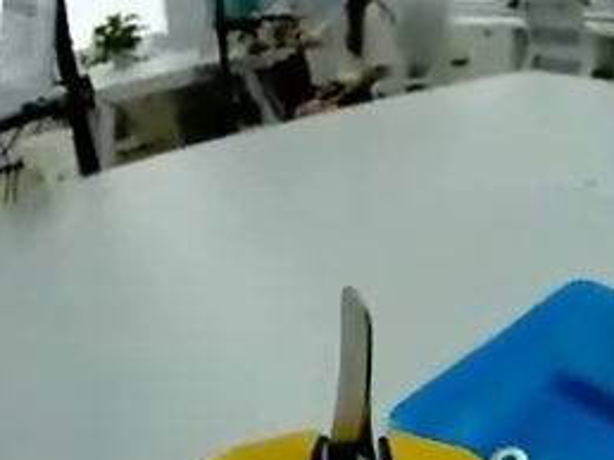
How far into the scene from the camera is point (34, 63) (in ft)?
2.168

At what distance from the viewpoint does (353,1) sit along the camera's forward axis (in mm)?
2006

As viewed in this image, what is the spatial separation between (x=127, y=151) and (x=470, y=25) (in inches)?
101.10

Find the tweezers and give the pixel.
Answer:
(353, 380)

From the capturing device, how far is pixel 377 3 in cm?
200.8

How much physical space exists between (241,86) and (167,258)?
2099 millimetres

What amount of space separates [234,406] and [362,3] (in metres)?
2.072

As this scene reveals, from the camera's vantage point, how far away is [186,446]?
21.7 centimetres

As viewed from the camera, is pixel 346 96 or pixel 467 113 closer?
pixel 467 113

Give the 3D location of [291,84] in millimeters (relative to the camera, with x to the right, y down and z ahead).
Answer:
(-82, -717, 2430)

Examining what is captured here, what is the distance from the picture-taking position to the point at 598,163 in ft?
1.537

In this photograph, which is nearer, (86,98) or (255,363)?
(255,363)

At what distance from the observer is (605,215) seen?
36.3cm

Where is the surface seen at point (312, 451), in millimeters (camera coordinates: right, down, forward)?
(1, 43, 92)

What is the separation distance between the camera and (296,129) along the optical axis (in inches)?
28.81

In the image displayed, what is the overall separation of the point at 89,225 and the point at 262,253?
21.3 centimetres

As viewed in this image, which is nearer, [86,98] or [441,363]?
[441,363]

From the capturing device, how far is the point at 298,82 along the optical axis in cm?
244.4
